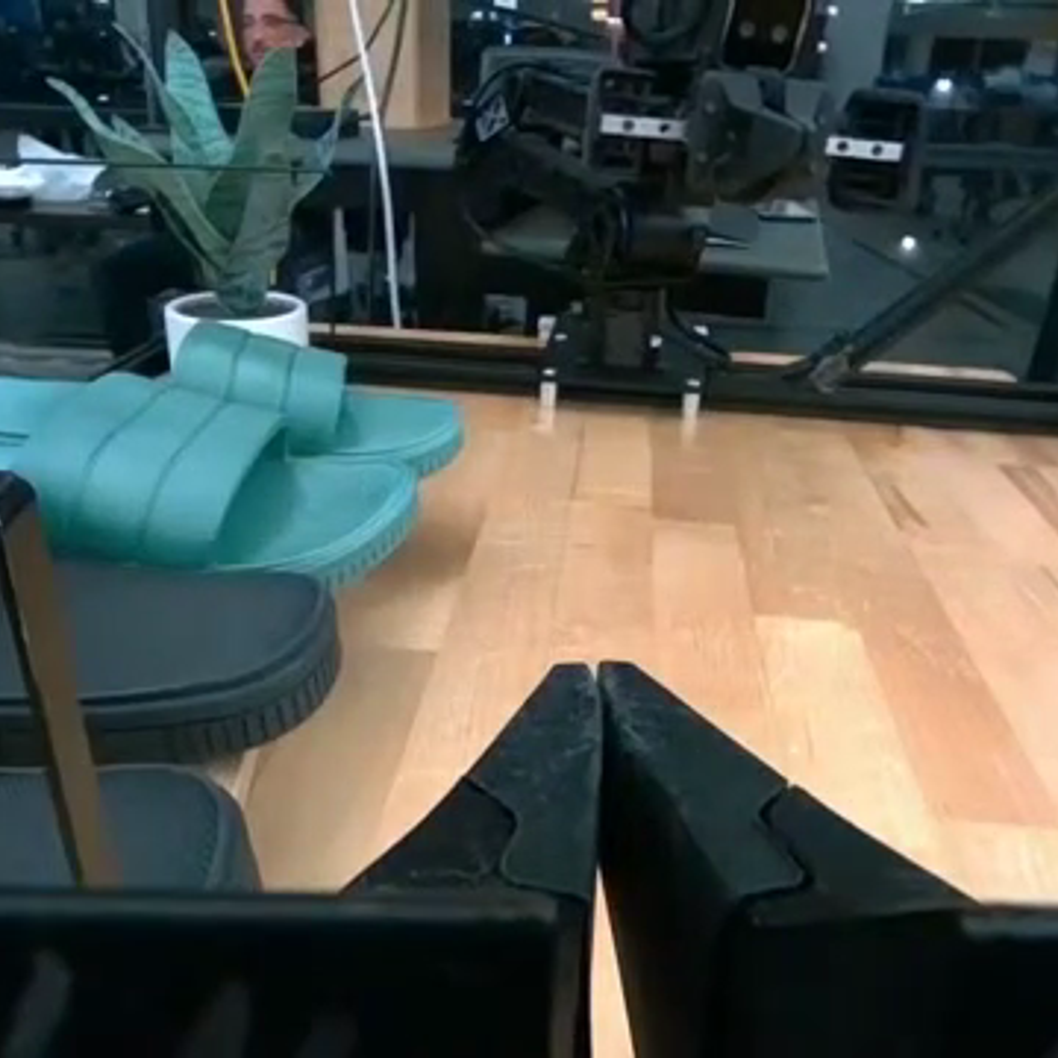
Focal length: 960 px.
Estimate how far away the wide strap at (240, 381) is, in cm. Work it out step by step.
Actual size ~ 7.3 cm
Edges: (175, 364), (343, 408)
Size in pixels = sqrt((343 - 175)**2 + (408 - 364)**2) = 174 px
Depth = focal length * actual size / size in pixels = 960 * 7.3 / 174 = 40.3 cm
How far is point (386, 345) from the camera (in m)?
0.81
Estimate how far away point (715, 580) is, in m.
0.49
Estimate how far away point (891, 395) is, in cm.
73.1
